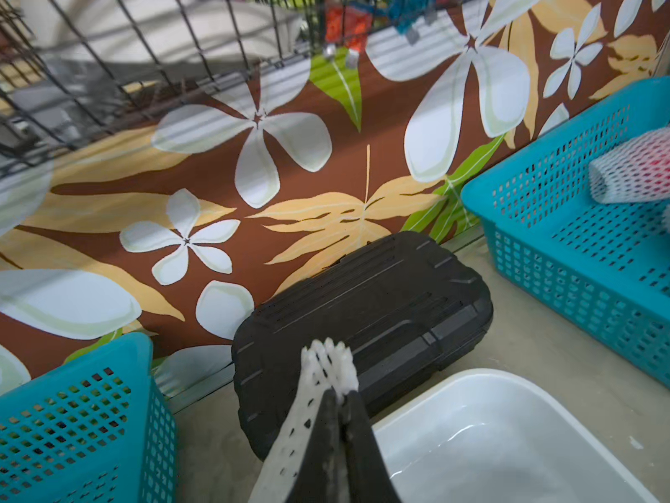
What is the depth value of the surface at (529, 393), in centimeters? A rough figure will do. approx. 19 cm
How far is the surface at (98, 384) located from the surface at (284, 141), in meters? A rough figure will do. approx. 0.28 m
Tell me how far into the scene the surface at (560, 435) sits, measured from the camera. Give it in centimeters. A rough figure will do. approx. 18 cm
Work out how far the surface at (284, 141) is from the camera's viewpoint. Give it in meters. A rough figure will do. approx. 0.26 m
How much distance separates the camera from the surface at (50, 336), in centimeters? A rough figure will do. approx. 27 cm
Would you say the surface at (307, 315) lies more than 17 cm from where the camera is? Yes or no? yes
